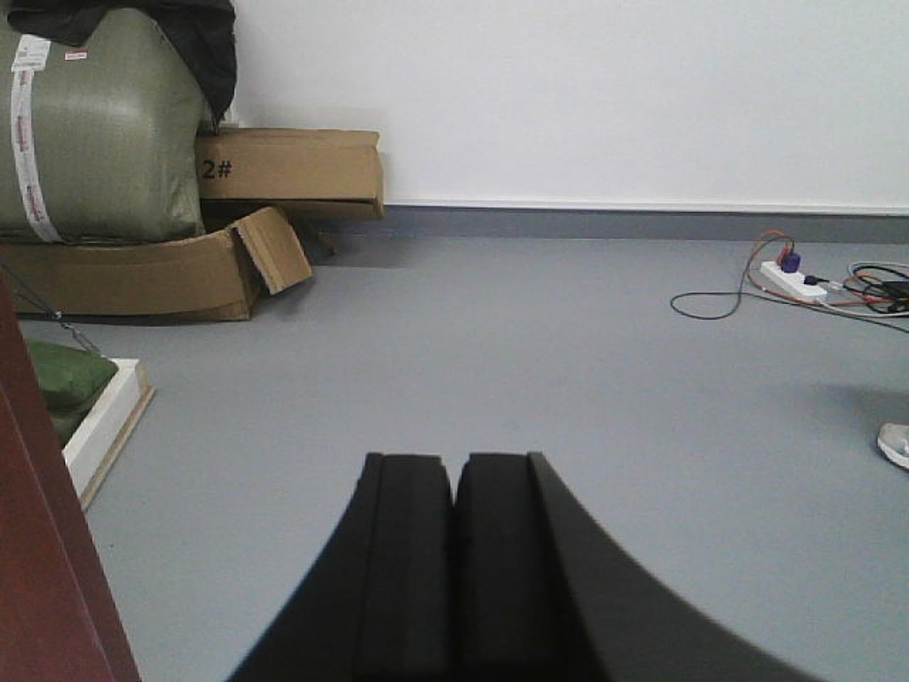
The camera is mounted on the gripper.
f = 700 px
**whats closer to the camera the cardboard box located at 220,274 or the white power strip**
cardboard box

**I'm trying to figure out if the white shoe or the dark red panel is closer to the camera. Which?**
dark red panel

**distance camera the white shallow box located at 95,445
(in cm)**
137.9

